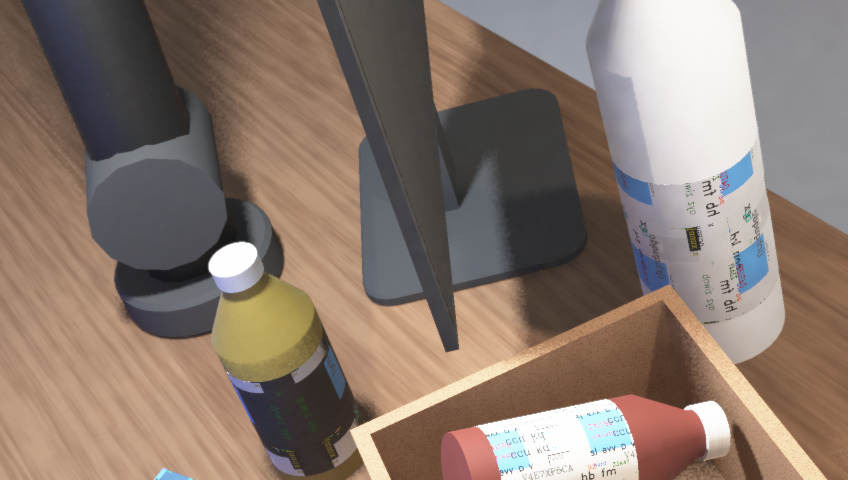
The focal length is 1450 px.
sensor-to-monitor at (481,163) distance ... 45.2 in.
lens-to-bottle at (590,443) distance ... 28.9 in.
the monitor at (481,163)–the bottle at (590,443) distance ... 17.6 in.
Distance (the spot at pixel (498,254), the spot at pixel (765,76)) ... 68.7 in.
